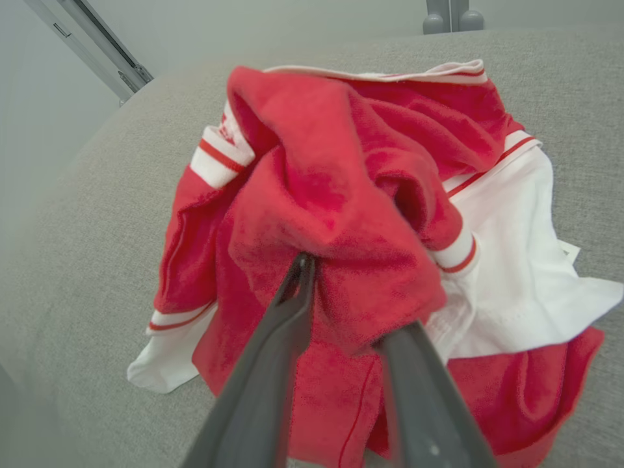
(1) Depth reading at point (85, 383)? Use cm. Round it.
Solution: Roughly 27 cm
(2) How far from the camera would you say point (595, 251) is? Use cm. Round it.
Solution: Roughly 15 cm
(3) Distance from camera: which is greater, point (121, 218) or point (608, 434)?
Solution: Point (121, 218)
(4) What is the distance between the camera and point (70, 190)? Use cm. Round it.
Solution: Roughly 44 cm
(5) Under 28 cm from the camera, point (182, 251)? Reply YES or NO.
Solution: YES
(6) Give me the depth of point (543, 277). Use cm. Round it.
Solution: Roughly 14 cm
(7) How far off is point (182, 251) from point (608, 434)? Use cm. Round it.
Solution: Roughly 19 cm
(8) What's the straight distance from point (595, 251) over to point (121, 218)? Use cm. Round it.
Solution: Roughly 39 cm
